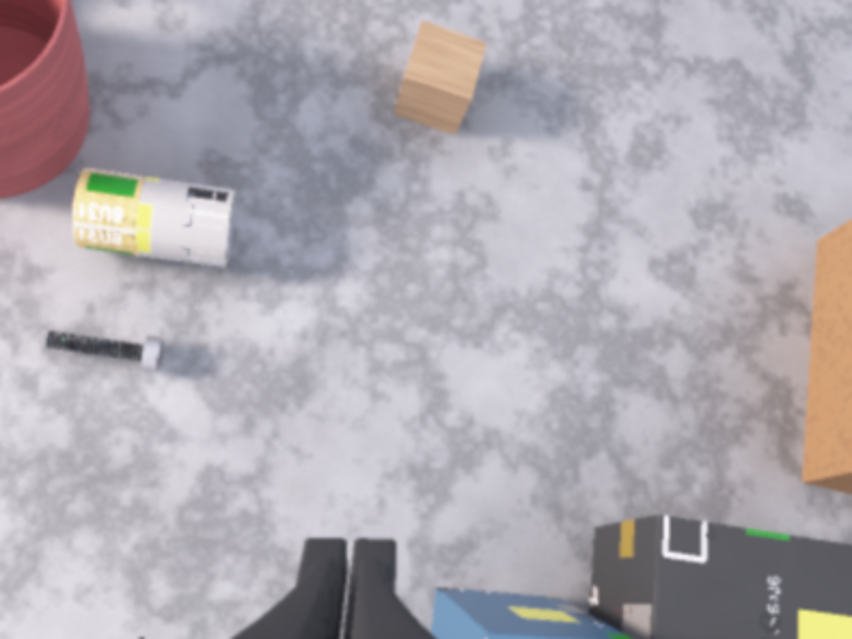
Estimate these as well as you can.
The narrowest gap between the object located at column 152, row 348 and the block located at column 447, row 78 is 0.156 metres.
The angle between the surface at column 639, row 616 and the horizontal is 90 deg.
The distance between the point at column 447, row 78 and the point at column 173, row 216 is 0.139 metres.
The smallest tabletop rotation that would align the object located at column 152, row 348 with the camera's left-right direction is 5 deg.
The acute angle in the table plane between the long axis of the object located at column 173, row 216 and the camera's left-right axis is 4 deg.
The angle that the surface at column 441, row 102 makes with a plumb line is 1 deg.
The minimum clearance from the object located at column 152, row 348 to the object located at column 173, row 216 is 0.033 metres.
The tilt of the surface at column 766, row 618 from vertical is 90 deg.
